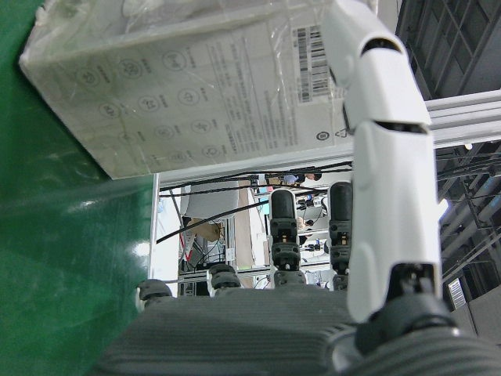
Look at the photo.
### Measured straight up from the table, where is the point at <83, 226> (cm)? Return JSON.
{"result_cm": 0.0}

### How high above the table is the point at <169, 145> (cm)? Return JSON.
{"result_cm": 5.0}

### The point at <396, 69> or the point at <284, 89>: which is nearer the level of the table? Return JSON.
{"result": "point at <284, 89>"}

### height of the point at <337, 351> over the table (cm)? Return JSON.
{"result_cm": 11.4}

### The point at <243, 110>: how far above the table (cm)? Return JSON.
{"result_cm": 9.6}

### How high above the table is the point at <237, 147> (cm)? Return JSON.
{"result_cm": 8.9}

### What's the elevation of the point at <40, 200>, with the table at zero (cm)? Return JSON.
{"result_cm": 0.0}

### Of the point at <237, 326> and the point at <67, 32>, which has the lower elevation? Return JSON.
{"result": "point at <67, 32>"}

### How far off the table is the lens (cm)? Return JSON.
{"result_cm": 10.4}

